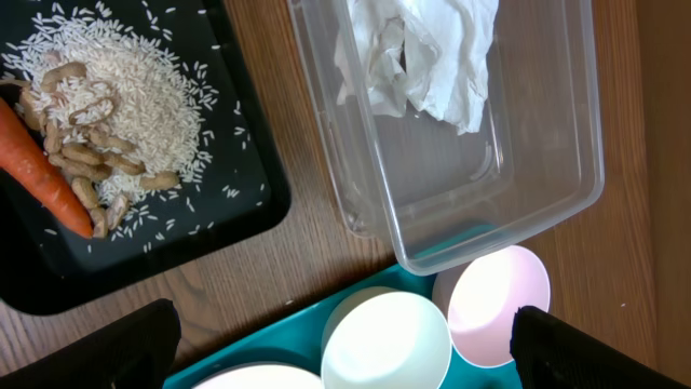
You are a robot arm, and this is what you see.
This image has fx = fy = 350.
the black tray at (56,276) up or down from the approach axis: down
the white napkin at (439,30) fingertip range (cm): 22.4
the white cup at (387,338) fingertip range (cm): 26.9
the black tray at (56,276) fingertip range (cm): 25.9
